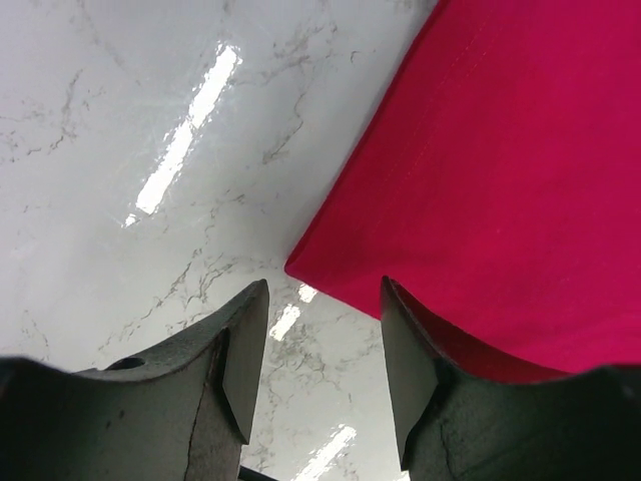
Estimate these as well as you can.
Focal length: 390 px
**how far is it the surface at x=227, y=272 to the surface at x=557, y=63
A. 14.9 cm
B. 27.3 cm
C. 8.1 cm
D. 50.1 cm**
A. 14.9 cm

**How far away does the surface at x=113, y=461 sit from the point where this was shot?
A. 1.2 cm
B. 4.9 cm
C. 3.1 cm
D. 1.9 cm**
B. 4.9 cm

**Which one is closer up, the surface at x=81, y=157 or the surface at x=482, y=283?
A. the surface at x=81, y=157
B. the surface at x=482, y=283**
A. the surface at x=81, y=157

